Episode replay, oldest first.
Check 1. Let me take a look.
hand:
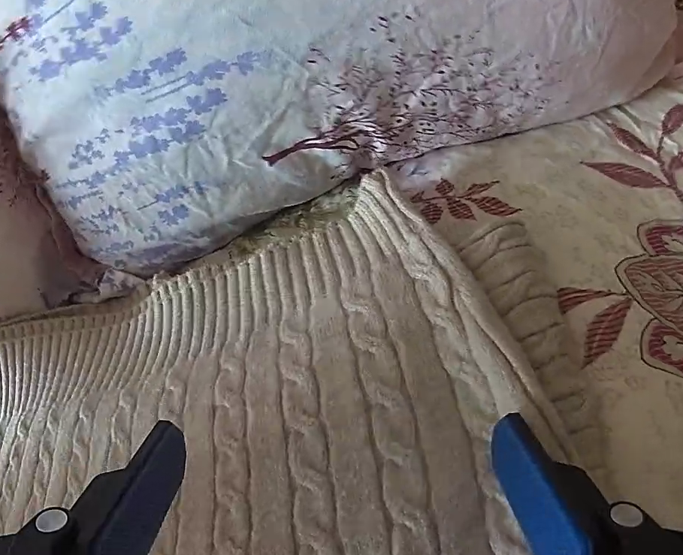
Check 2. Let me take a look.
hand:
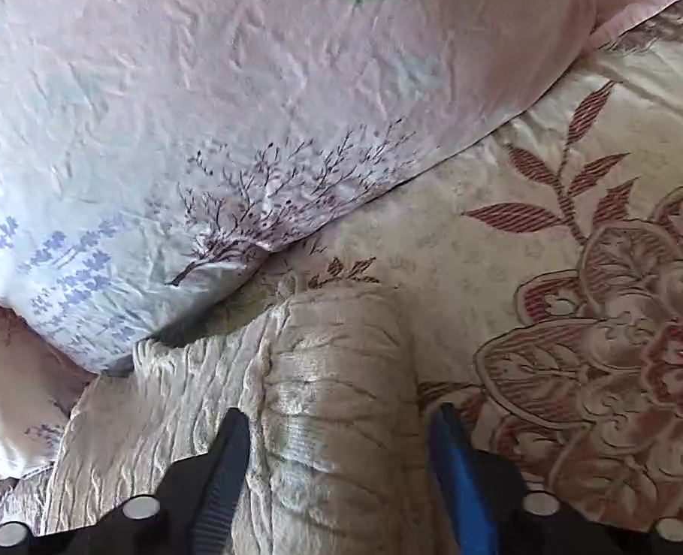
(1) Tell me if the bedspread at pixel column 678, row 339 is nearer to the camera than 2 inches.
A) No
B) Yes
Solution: A)
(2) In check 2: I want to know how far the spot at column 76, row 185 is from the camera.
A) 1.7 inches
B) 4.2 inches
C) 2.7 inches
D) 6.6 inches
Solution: D)
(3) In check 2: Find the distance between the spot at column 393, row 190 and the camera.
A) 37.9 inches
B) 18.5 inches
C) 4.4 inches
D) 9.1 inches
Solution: D)
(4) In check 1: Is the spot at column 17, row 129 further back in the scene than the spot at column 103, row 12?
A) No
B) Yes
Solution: B)
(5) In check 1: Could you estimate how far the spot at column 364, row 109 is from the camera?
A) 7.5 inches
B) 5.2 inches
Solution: A)
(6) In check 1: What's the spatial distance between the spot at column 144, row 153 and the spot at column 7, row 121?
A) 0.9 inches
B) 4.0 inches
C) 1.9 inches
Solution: B)
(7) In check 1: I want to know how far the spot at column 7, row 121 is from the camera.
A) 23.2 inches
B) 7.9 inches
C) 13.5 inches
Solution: B)
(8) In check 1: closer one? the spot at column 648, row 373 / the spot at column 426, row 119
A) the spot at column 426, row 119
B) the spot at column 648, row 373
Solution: B)
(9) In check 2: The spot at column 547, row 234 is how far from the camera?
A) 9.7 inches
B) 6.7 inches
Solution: B)
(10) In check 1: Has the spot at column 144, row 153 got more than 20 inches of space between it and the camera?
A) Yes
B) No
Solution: B)
